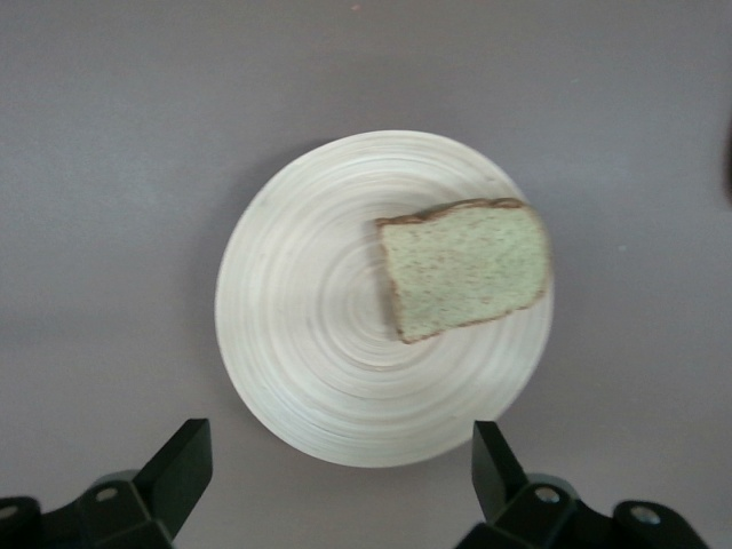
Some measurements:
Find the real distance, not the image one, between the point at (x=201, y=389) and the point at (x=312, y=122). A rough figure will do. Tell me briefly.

0.26 meters or so.

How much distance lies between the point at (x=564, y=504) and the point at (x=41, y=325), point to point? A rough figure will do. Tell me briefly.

Best guess: 0.42 meters.

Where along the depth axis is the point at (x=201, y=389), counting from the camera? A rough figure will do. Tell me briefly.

Looks like 0.41 meters.

